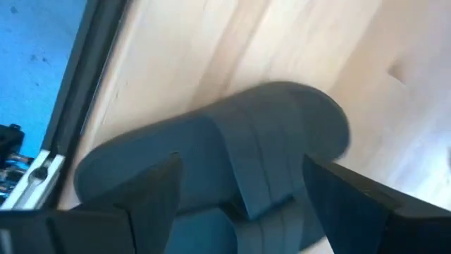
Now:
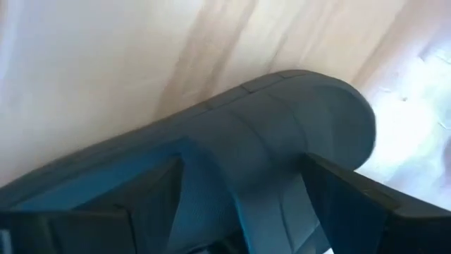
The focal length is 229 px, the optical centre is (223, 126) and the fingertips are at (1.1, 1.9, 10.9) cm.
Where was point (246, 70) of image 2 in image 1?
[247, 80]
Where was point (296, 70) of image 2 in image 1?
[282, 80]
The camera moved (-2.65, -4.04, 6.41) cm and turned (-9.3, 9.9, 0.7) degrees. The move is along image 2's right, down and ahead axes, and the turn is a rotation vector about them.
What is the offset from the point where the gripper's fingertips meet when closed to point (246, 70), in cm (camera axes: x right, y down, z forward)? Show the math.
Match in image 1: (247, 80)
Lens distortion: small
Without the rotation = (247, 80) rotated by (9.3, -9.9, -0.7) degrees = (207, 40)
Shift in x = 207 - 246 = -39 px
Pixels from centre = 207 - 223 = -16 px
Depth = (focal length * move right - pixels from centre * move ahead) / shift = (229 * (-2.65) - (-16) * 6.41) / (-39) = (-606.85 - (-102.56)) / (-39) = -504.29 / (-39) = 12.9 cm
Right of the camera = (x - centre x) * depth / focal length = (246 - 223) * 12.9 / 229 = 1.3 cm
Down from the camera = (y - centre y) * depth / focal length = (70 - 126) * 12.9 / 229 = -3.2 cm
Offset = (right, down, depth) - fingertips = (1.3, -3.2, 12.9) - (1.1, 1.9, 10.9) = (0.2, -5.1, 2.0) cm
Between the fingers? no
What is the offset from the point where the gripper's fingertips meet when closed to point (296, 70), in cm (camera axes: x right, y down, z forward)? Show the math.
Match in image 1: (282, 80)
Lens distortion: small
Without the rotation = (282, 80) rotated by (9.3, -9.9, -0.7) degrees = (242, 41)
Shift in x = 242 - 296 = -54 px
Pixels from centre = 242 - 223 = 19 px
Depth = (focal length * move right - pixels from centre * move ahead) / shift = (229 * (-2.65) - 19 * 6.41) / (-54) = (-606.85 - 121.79) / (-54) = -728.64 / (-54) = 13.5 cm
Right of the camera = (x - centre x) * depth / focal length = (296 - 223) * 13.5 / 229 = 4.3 cm
Down from the camera = (y - centre y) * depth / focal length = (70 - 126) * 13.5 / 229 = -3.3 cm
Offset = (right, down, depth) - fingertips = (4.3, -3.3, 13.5) - (1.1, 1.9, 10.9) = (3.2, -5.2, 2.6) cm
Between the fingers? no
